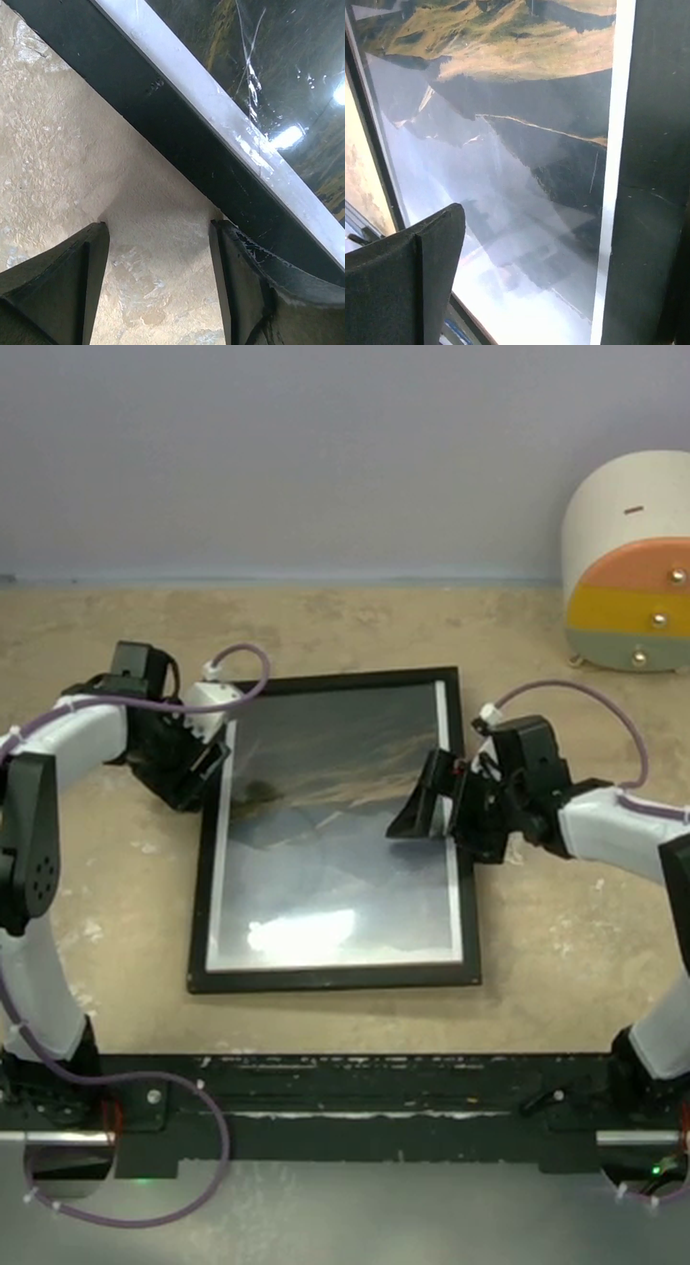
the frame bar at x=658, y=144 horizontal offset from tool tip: 1 in to the right
